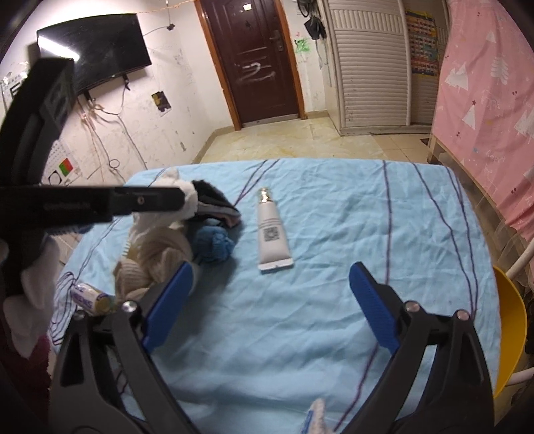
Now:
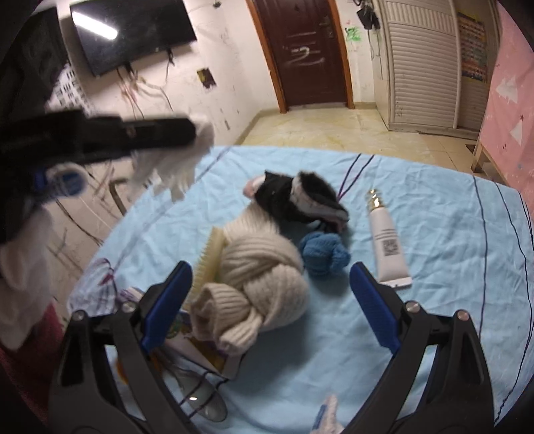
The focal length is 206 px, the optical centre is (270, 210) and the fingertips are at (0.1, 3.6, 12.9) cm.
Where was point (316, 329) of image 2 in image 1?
[206, 305]
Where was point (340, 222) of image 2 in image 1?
[229, 217]
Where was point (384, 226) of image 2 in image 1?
[267, 217]
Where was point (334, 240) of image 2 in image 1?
[214, 230]
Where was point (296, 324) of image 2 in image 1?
[190, 302]
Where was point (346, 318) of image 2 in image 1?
[231, 296]
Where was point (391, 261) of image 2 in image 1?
[271, 245]
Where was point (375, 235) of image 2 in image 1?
[259, 225]
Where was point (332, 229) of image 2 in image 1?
[224, 224]
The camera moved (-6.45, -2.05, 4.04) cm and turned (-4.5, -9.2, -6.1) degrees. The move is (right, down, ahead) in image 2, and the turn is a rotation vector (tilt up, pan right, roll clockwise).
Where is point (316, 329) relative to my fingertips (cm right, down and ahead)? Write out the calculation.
In image 1: (206, 305)
Lens distortion: too large to triangulate
Depth by eye ≈ 12.2 cm
Right of the camera ≈ 3.2 cm
Down from the camera ≈ 8.1 cm
Offset = (right, down, depth) − fingertips = (3.2, 8.1, 12.2) − (0.1, 3.6, 12.9) = (3.1, 4.5, -0.7) cm
Is that point where the fingertips would close? no
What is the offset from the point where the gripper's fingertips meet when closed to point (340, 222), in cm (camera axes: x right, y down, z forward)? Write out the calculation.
In image 1: (229, 217)
Lens distortion: small
Corrected for the turn = (229, 217) rotated by (4.5, 9.2, 6.1) degrees = (263, 198)
Disparity in x = 263 − 340 = -77 px
Pixels from centre = 263 − 270 = -7 px
Depth = (focal length × move right − pixels from centre × move ahead) / disparity = (206 × (-6.45) − (-7) × 4.04) / (-77) = (-1328.7 − (-28.28)) / (-77) = -1300.42 / (-77) = 16.9 cm
Right of the camera ≈ 6.0 cm
Down from the camera ≈ 1.0 cm
Offset = (right, down, depth) − fingertips = (6.0, 1.0, 16.9) − (0.1, 3.6, 12.9) = (5.9, -2.6, 4.0) cm
Is that point where the fingertips would close? no
